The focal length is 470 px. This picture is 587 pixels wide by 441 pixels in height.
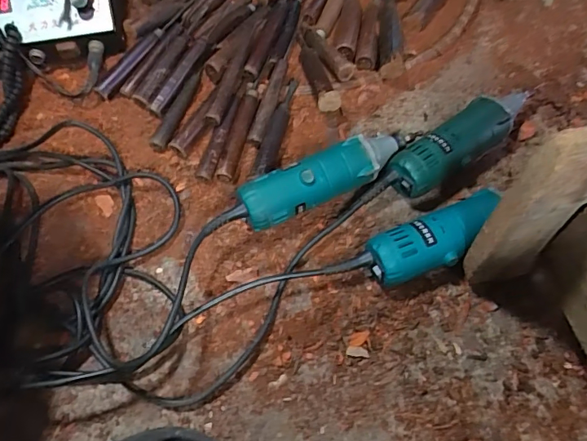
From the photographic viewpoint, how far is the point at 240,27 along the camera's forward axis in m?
0.590

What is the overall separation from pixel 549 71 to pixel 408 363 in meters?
0.428

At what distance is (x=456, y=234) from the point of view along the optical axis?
1.444 feet

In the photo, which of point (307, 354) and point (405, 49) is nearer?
point (307, 354)

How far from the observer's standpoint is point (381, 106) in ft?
1.865

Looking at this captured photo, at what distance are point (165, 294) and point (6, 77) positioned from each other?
34.9cm

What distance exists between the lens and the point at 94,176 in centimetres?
52.5

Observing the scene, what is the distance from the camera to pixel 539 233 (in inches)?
14.57

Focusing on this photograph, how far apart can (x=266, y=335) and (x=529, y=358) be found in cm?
24.8

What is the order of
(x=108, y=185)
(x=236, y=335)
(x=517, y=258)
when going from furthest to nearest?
1. (x=108, y=185)
2. (x=236, y=335)
3. (x=517, y=258)

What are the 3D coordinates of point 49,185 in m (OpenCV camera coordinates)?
(-0.280, -0.040, 0.536)

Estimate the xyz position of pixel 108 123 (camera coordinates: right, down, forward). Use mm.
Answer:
(-223, -116, 563)

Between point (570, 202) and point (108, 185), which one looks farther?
point (108, 185)

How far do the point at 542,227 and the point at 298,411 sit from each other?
0.847 ft

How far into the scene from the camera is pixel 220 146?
0.524 meters

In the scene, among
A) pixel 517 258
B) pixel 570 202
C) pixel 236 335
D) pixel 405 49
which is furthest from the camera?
pixel 405 49

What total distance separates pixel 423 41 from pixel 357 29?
0.284 ft

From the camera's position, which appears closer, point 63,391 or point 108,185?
point 63,391

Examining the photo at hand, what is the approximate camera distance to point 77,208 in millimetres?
518

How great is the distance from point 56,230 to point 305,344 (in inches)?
11.64

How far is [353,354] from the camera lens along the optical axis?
0.441 meters

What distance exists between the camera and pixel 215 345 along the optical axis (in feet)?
1.478

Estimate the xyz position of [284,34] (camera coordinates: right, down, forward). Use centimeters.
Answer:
(-1.1, -23.4, 59.1)
